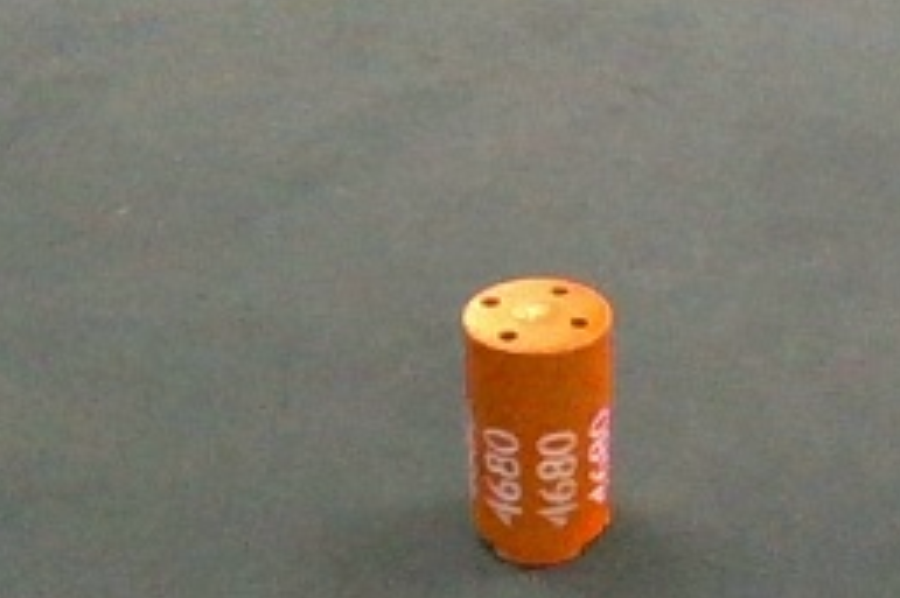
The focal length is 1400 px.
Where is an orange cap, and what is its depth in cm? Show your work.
Position in the image: (537, 333)
Endpoints: (537, 278), (537, 564)
Size in pixels = 564 - 278 = 286 px
Actual size ≈ 8.8 cm
Depth = focal length × actual size / size in pixels = 1400 × 8.8 / 286 = 43.1 cm
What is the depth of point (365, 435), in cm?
49.0
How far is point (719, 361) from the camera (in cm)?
53.8
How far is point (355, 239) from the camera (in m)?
0.63
